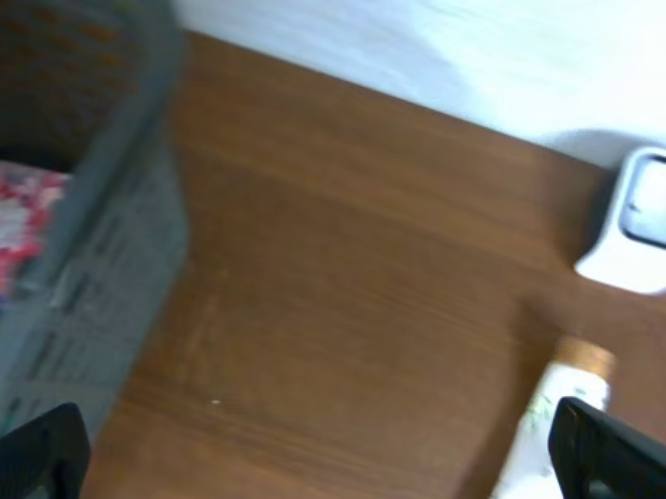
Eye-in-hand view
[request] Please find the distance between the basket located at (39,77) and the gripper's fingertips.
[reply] The basket located at (39,77) is located 38.1cm from the end effector's fingertips.
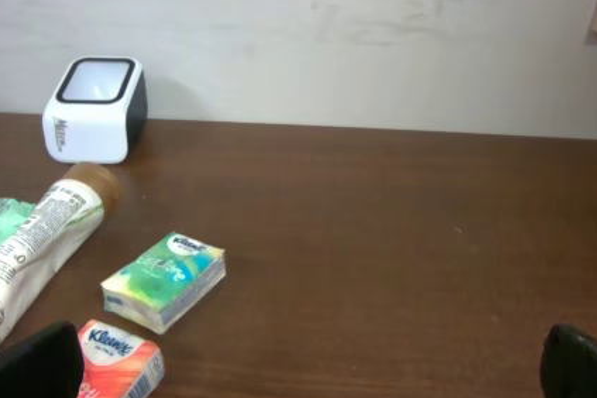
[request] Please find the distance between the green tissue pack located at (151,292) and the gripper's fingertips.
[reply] The green tissue pack located at (151,292) is located 23.6cm from the end effector's fingertips.
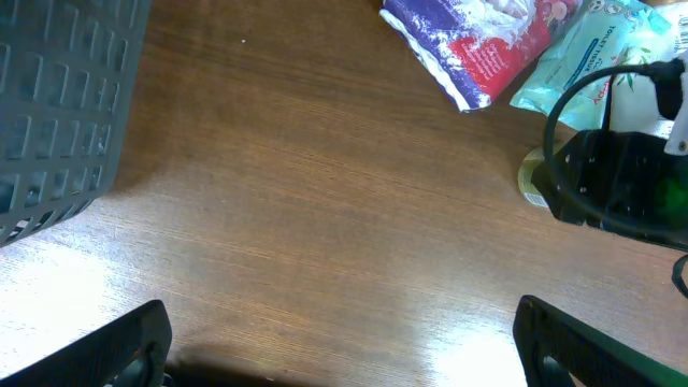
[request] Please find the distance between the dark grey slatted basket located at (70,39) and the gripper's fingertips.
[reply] The dark grey slatted basket located at (70,39) is located 26.4cm from the end effector's fingertips.
